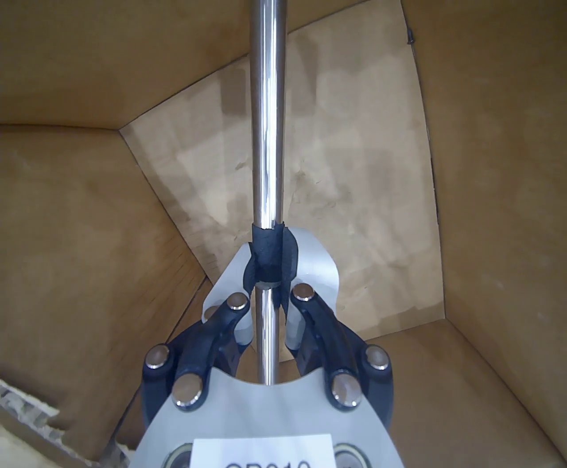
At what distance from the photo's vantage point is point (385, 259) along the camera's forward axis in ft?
0.656

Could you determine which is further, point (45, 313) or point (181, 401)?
point (45, 313)

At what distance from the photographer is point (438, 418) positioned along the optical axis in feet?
0.472

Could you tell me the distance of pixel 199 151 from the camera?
0.168 metres

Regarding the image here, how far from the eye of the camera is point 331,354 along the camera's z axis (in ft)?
0.216

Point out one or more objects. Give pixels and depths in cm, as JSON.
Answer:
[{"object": "slim polished steel rod", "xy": [266, 133], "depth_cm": 9.5}]

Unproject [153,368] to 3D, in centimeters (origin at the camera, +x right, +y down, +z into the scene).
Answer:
(-4.0, 4.3, 6.6)

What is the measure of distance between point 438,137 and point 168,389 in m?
0.201

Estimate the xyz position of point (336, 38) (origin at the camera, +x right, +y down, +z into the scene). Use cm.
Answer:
(3.8, -12.8, 13.4)

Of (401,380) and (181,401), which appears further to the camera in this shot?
(401,380)

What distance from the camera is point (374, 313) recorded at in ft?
0.731

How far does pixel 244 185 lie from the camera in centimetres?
17.8

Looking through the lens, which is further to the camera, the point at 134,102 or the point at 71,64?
the point at 134,102

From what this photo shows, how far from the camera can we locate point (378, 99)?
0.147 meters

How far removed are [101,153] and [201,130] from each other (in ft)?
0.233

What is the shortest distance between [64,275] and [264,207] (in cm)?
10.2

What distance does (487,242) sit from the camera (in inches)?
5.20
